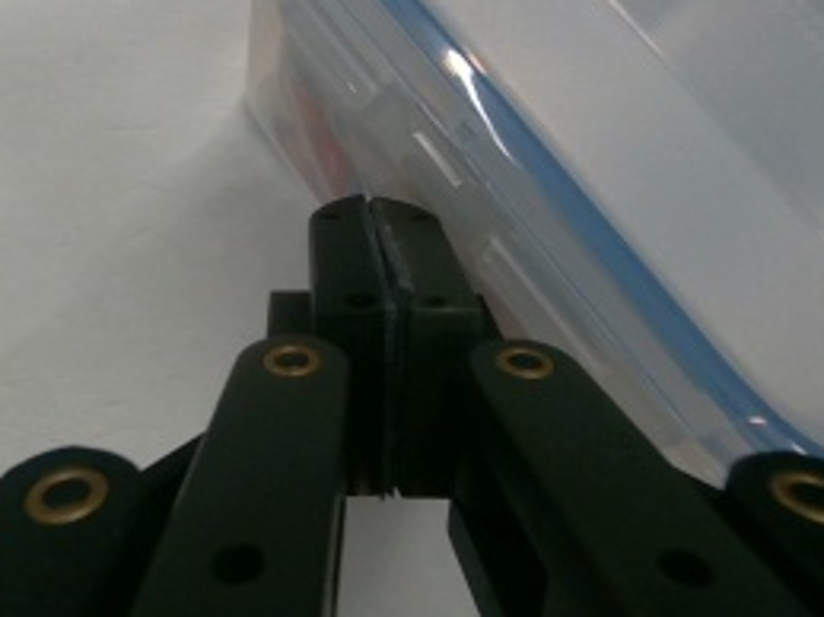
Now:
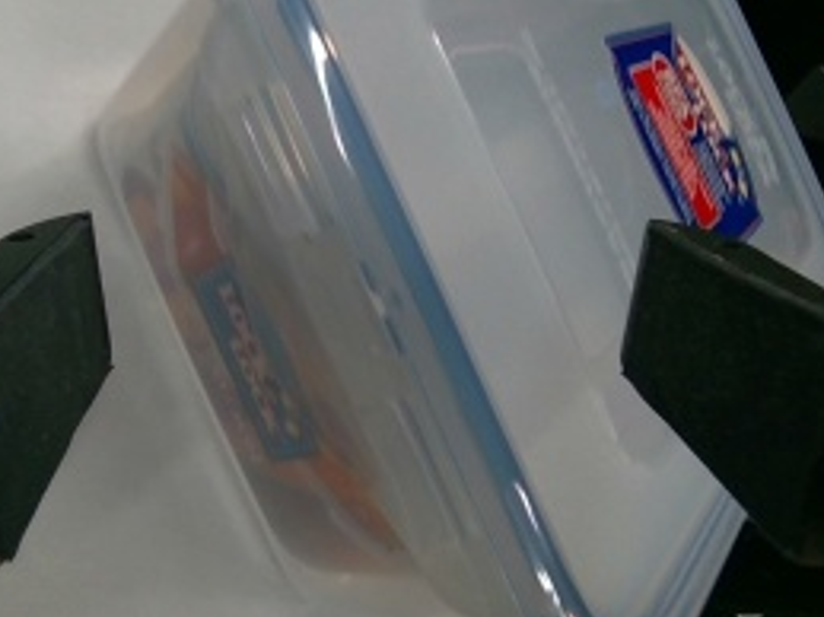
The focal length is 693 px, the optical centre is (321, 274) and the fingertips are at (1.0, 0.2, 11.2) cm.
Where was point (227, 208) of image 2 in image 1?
[331, 111]
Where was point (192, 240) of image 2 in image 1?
[330, 155]
